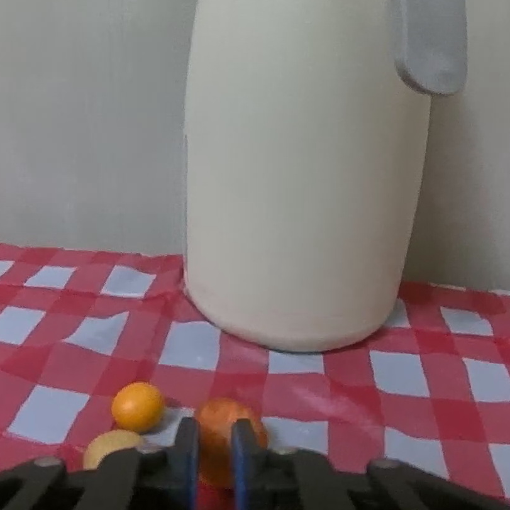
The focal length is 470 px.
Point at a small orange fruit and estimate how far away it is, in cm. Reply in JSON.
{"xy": [137, 407], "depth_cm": 19.0}
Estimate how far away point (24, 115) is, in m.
0.344
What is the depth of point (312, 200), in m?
0.200
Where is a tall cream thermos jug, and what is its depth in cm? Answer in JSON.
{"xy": [304, 143], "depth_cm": 18.6}
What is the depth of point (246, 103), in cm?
18.6
